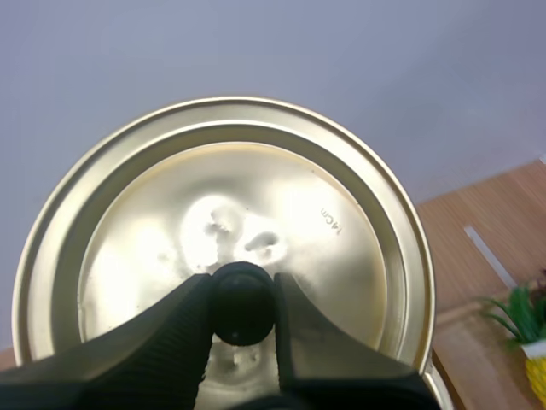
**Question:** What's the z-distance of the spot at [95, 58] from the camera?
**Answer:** 18.8 centimeters

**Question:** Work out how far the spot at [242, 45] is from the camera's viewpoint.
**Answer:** 20.9 centimeters

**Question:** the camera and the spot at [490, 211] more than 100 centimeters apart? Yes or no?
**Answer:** No

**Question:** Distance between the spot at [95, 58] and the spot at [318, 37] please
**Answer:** 13.8 centimeters

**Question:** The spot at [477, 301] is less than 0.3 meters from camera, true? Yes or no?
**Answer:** No

